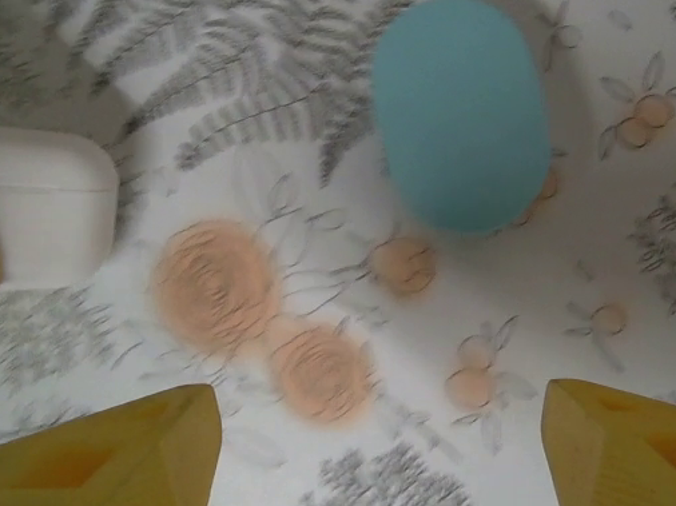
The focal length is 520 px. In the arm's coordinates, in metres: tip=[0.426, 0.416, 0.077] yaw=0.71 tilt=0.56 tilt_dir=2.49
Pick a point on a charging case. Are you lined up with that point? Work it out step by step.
Charging case: at (458, 115)
Spot straight below the gripper: (404, 353)
Error right in the image ≈ 0.017 m
Error up in the image ≈ 0.061 m
Image right, in the arm's axes = (cos(yaw), sin(yaw)) = (cos(0.71), sin(0.71)) = (0.758, 0.652)
Image up, in the arm's axes = (-sin(yaw), cos(yaw)) = (-0.652, 0.758)
Move = error right × image right + error up × image up = 0.017 × (0.758, 0.652) + 0.061 × (-0.652, 0.758) = (-0.027, 0.057) m
Target = tip + move = (0.426, 0.416) + (-0.027, 0.057) = (0.399, 0.473) m
Length of the move = √((-0.027)² + 0.057²) = 0.063 m
Lined up (within 0.02 m)? 0.063 ≥ 0.02, so no
